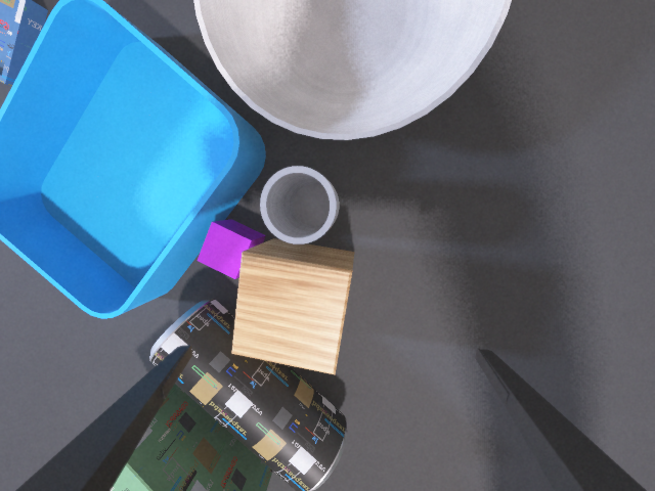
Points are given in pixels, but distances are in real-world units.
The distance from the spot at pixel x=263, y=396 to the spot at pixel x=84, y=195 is 7.8 in.
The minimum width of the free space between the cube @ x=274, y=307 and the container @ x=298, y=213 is 0.3 in.
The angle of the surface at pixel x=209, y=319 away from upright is 21°.
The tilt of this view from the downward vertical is 11°.
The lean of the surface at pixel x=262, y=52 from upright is 52°.
